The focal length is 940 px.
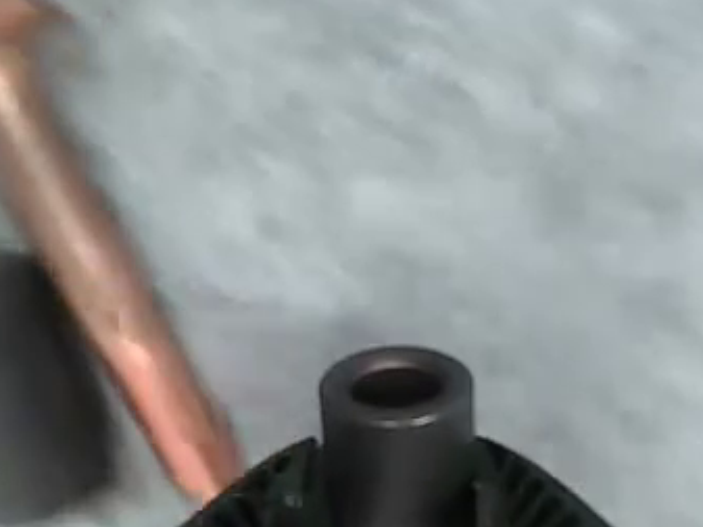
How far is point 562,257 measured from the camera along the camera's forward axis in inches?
5.24

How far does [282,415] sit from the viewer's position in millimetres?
144

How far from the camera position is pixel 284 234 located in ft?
0.43

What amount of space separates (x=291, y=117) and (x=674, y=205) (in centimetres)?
5.3

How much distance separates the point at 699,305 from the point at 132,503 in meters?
0.09

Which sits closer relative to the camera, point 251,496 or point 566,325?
point 251,496

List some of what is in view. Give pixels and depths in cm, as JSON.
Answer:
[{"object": "loose black sleeve", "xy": [5, 392], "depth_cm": 12.4}, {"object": "copper bolt", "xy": [59, 219], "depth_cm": 12.1}]

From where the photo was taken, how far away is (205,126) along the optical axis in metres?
0.13

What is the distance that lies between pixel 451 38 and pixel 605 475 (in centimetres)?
7.4

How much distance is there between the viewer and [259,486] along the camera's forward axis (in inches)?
4.52

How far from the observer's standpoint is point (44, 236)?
12.2 centimetres

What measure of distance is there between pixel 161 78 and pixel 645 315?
0.245 feet

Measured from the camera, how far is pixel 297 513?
113 mm

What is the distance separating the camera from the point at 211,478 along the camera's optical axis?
0.14 m

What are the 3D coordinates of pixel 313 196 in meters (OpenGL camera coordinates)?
(-0.005, 0.009, -0.130)

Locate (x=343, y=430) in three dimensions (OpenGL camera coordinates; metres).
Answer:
(-0.001, -0.020, -0.112)
